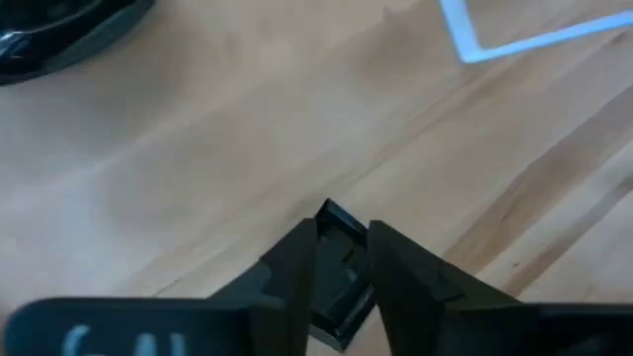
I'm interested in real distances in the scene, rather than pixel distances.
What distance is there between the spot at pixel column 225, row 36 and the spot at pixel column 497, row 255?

~22.8 cm

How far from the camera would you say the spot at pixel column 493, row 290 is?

~6.3 cm

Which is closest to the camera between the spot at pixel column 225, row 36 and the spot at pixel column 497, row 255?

The spot at pixel column 225, row 36

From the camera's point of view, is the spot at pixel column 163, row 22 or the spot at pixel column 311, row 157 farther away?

The spot at pixel column 311, row 157

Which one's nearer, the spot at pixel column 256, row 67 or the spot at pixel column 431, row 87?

The spot at pixel column 256, row 67

